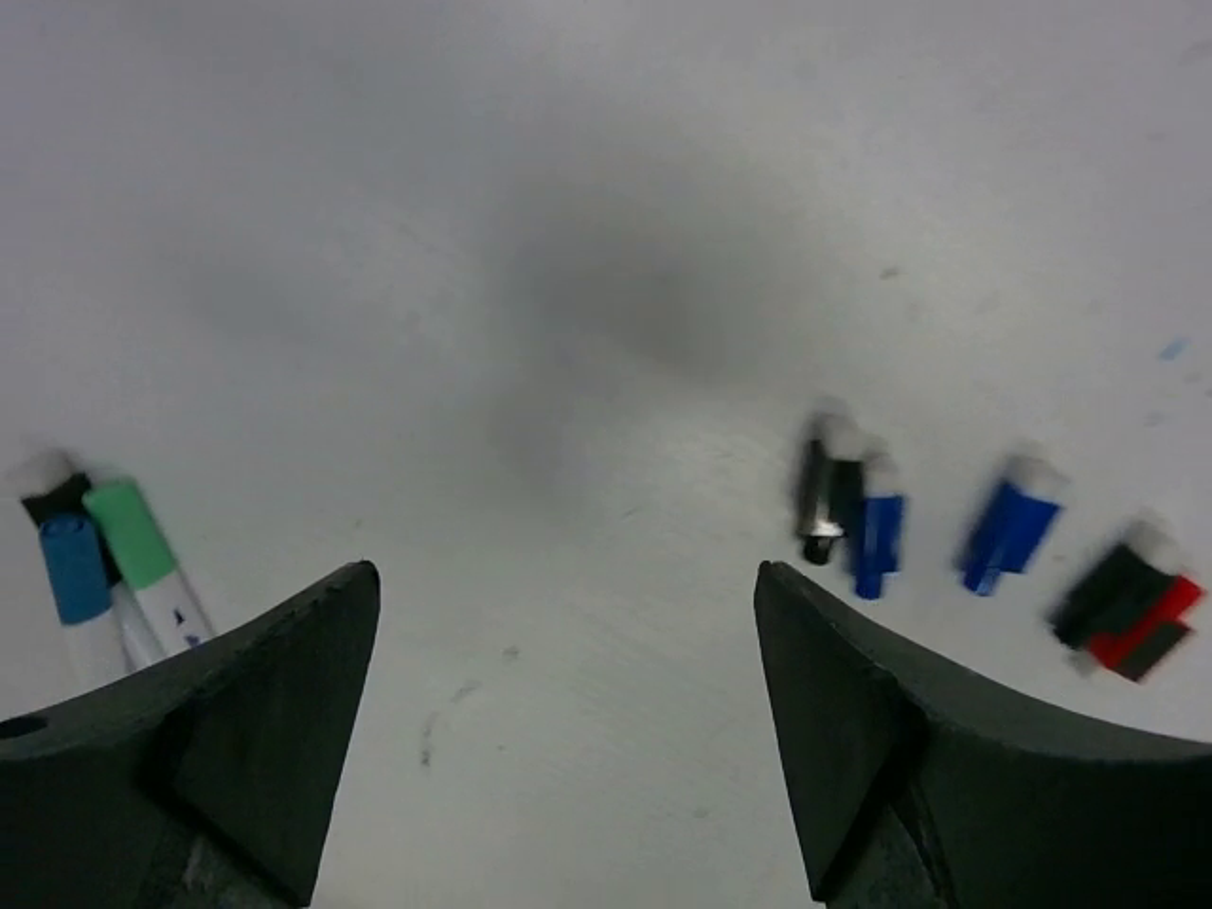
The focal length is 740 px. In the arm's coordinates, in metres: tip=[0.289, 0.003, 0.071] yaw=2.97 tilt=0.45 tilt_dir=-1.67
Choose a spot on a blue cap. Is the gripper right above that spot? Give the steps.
Blue cap: at (69, 540)
Spot straight below the gripper: (592, 466)
Gap right in the picture ≈ -0.135 m
Gap up in the picture ≈ -0.015 m
Picture right, in the arm's axes = (cos(yaw), sin(yaw)) = (cos(2.97), sin(2.97)) = (-0.985, 0.171)
Picture up, in the arm's axes = (-sin(yaw), cos(yaw)) = (-0.171, -0.985)
Move = gap right × picture right + gap up × picture up = -0.135 × (-0.985, 0.171) + (-0.015) × (-0.171, -0.985) = (0.136, -0.008) m
Goal = tip + move = (0.289, 0.003) + (0.136, -0.008) = (0.425, -0.005) m
Distance to move = √(0.136² + (-0.008)²) = 0.136 m
Lined up (within 0.02 m)? 0.136 ≥ 0.02, so no
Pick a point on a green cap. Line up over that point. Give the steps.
Green cap: at (116, 502)
Spot straight below the gripper: (592, 466)
Gap right in the picture ≈ -0.132 m
Gap up in the picture ≈ -0.012 m
Picture right, in the arm's axes = (cos(yaw), sin(yaw)) = (cos(2.97), sin(2.97)) = (-0.985, 0.171)
Picture up, in the arm's axes = (-sin(yaw), cos(yaw)) = (-0.171, -0.985)
Move = gap right × picture right + gap up × picture up = -0.132 × (-0.985, 0.171) + (-0.012) × (-0.171, -0.985) = (0.132, -0.011) m
Goal = tip + move = (0.289, 0.003) + (0.132, -0.011) = (0.421, -0.008) m
Distance to move = √(0.132² + (-0.011)²) = 0.132 m
Lined up before the move (within 0.02 m)? 0.132 ≥ 0.02, so no
